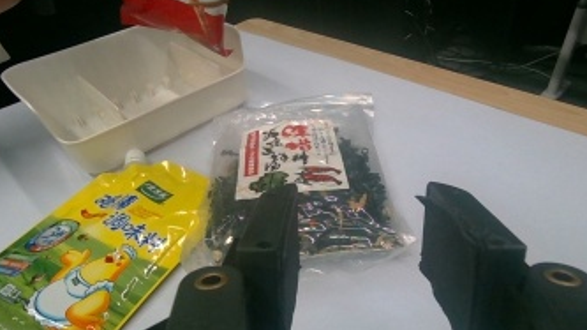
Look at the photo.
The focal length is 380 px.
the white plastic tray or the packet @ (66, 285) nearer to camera The packet
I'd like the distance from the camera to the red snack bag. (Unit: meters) 0.420 metres
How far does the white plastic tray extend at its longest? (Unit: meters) 0.247 metres
